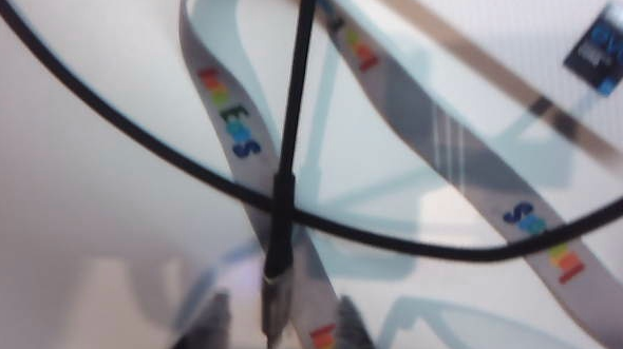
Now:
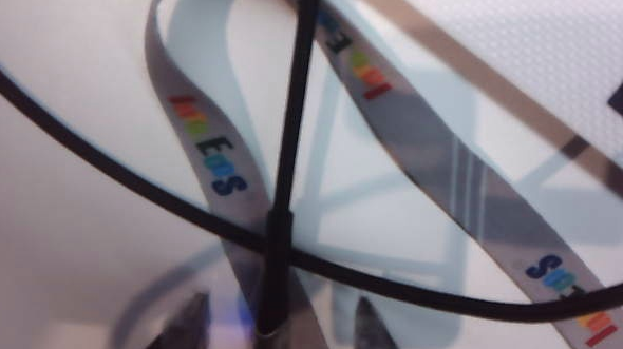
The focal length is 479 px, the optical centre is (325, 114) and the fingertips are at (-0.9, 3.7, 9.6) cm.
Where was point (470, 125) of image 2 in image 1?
[447, 90]
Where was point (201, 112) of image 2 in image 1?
[222, 83]
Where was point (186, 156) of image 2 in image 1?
[211, 123]
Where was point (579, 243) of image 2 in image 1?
[547, 191]
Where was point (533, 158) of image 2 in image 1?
[506, 117]
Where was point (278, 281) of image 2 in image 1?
[282, 235]
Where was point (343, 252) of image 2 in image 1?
[340, 209]
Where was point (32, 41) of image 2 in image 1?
[79, 25]
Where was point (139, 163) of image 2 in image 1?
[171, 131]
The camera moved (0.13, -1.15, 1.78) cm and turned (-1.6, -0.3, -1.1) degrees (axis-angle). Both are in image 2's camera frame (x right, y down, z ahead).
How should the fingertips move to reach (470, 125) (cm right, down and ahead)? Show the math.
Same point in image 1: (447, 90)
Lens distortion: small
Without the rotation = (447, 90) rotated by (1.6, 0.3, 1.1) degrees = (450, 79)
Disparity in y = 79 - 125 = -46 px
Pixels from centre = 79 - 114 = -35 px
Depth = (focal length × move down - pixels from centre × move ahead) / disparity = (479 × (-1.15) - (-35) × 1.78) / (-46) = (-550.85 - (-62.3)) / (-46) = -488.55 / (-46) = 10.6 cm
Right of the camera = (x - centre x) × depth / focal length = (470 - 325) × 10.6 / 479 = 3.2 cm
Down from the camera = (y - centre y) × depth / focal length = (125 - 114) × 10.6 / 479 = 0.2 cm
From the fingertips = (right, down, depth) - fingertips = (3.2, 0.2, 10.6) - (-0.9, 3.7, 9.6) = (4.1, -3.5, 1.0) cm
If I closed now, would that point be between the fingertips? no
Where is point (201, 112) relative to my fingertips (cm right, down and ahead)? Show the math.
Same point in image 1: (222, 83)
Lens distortion: small
Without the rotation = (222, 83) rotated by (1.6, 0.3, 1.1) degrees = (225, 68)
Disparity in y = 68 - 112 = -44 px
Pixels from centre = 68 - 114 = -46 px
Depth = (focal length × move down - pixels from centre × move ahead) / disparity = (479 × (-1.15) - (-46) × 1.78) / (-44) = (-550.85 - (-81.88)) / (-44) = -468.97 / (-44) = 10.7 cm
Right of the camera = (x - centre x) × depth / focal length = (201 - 325) × 10.7 / 479 = -2.8 cm
Down from the camera = (y - centre y) × depth / focal length = (112 - 114) × 10.7 / 479 = 0.0 cm
From the fingertips = (right, down, depth) - fingertips = (-2.8, 0.0, 10.7) - (-0.9, 3.7, 9.6) = (-1.9, -3.7, 1.1) cm
If I closed now, would that point be between the fingertips? no
